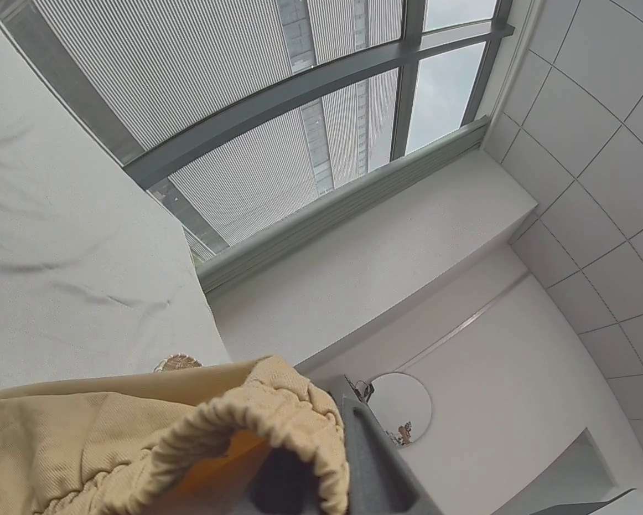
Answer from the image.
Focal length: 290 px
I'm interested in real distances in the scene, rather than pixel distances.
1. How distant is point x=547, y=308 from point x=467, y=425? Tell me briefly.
Somewhere around 1.44 m.
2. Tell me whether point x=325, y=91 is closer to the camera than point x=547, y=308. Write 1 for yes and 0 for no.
1
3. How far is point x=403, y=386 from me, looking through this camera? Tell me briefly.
Point x=403, y=386 sits about 2.40 m away.
